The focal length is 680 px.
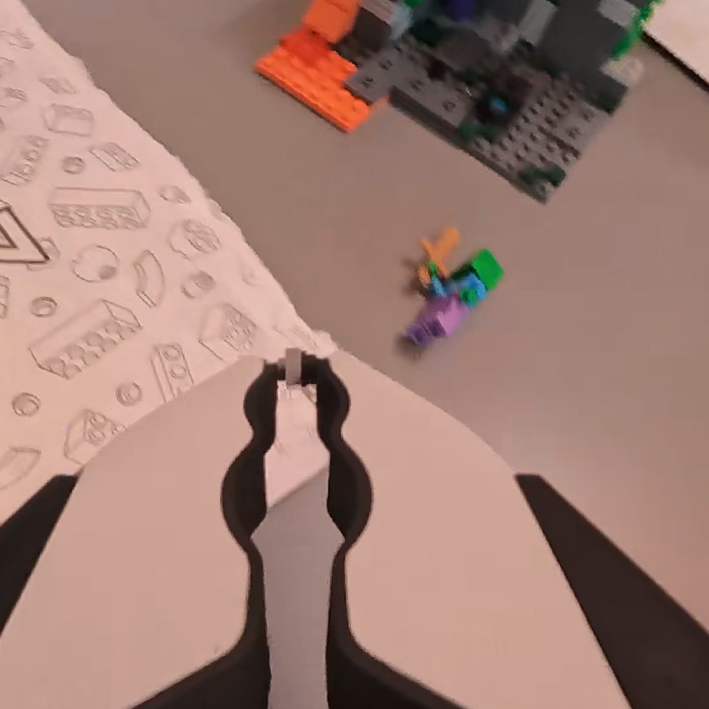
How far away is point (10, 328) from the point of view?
0.19 meters

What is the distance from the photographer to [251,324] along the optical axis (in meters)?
0.21

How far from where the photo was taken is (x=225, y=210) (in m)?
0.25

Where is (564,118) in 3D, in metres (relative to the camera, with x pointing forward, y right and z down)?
(0.320, 0.090, -0.102)

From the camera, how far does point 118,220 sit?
0.22 metres

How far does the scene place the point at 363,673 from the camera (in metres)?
0.07

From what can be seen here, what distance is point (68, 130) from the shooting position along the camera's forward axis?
0.23 meters

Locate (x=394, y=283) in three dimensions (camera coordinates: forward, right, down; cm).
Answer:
(25.2, 1.3, -2.4)

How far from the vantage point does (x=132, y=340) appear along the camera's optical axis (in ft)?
0.65

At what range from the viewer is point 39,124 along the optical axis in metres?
0.23

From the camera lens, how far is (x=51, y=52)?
258 millimetres
